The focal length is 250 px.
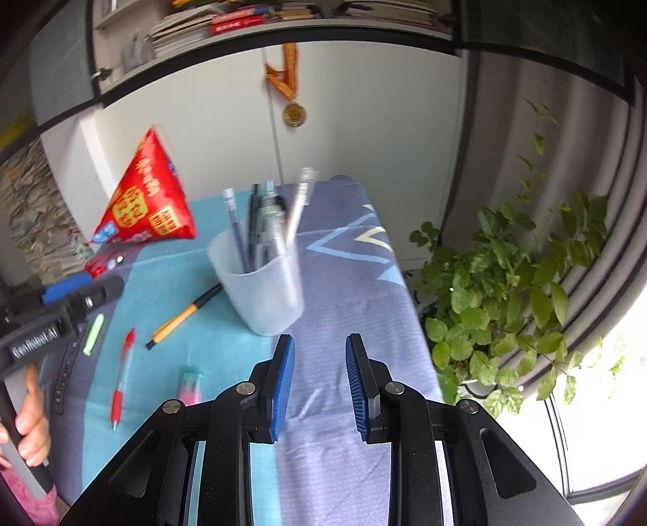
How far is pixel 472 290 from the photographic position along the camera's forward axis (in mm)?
415

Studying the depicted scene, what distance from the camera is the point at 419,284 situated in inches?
23.01

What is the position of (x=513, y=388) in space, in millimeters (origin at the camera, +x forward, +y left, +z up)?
(303, -334, -193)

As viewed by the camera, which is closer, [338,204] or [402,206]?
[338,204]

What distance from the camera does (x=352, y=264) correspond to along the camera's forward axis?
0.307 meters

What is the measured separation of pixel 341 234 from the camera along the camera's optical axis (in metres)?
0.347

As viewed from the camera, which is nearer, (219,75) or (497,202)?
(219,75)

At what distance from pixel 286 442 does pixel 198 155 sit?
0.690 meters

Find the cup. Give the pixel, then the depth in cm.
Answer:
(259, 283), 18.9 cm

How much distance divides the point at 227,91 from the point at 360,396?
671 millimetres

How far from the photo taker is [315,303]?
27.3 cm

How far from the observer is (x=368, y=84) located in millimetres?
481

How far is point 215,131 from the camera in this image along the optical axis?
20.85 inches

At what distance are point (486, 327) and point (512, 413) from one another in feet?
0.575

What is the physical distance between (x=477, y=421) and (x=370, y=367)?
44mm

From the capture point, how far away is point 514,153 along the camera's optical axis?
1.438 feet

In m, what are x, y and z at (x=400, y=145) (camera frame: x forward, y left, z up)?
(0.612, -0.226, 0.371)
